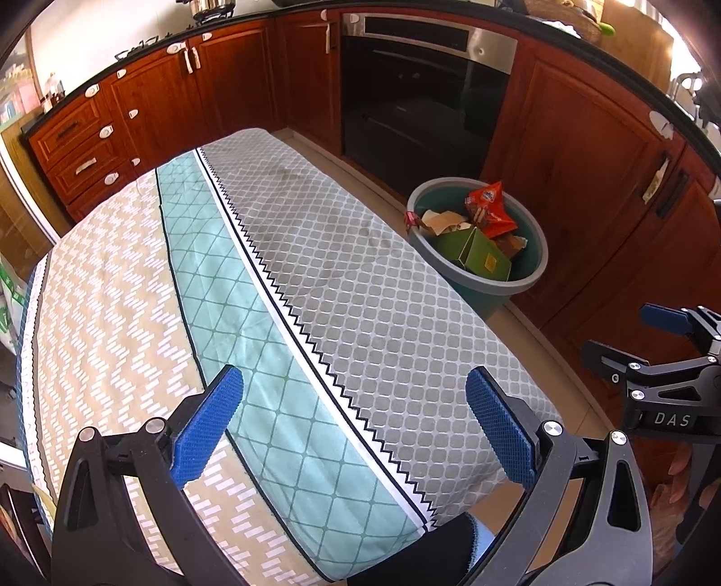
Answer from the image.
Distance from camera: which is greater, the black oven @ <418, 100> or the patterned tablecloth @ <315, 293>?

The black oven.

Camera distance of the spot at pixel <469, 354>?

~21.0 cm.

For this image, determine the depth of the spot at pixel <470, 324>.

~22.4 cm.

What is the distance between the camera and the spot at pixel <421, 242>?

~34.8 cm.

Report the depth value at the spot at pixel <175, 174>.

~35.9 cm.

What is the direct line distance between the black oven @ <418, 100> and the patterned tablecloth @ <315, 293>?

~65.9 cm.

